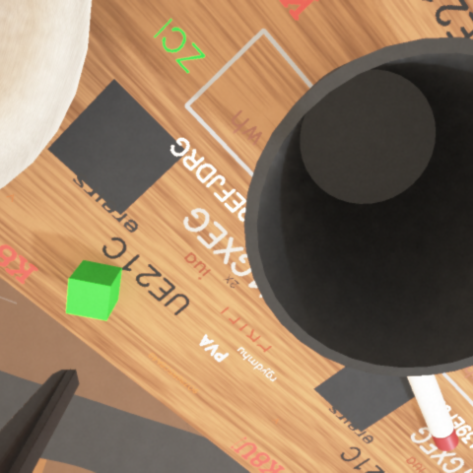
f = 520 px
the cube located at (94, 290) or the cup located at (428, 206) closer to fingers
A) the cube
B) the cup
B)
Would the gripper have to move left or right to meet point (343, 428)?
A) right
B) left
A)
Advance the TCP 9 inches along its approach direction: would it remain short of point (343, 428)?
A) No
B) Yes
A)
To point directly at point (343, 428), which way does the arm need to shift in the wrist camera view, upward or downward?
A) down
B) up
A)
